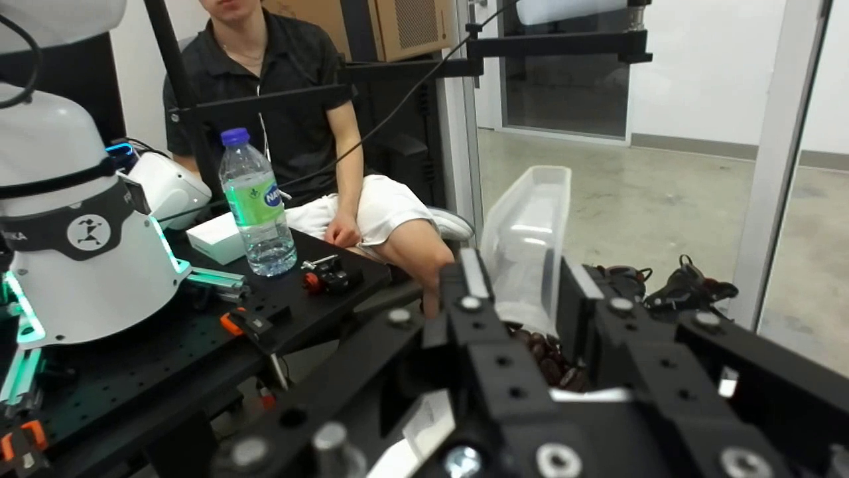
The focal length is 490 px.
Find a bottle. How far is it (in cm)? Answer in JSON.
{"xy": [258, 203], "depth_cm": 67.0}
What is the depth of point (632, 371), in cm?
10.6
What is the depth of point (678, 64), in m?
3.192
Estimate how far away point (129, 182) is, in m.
0.598
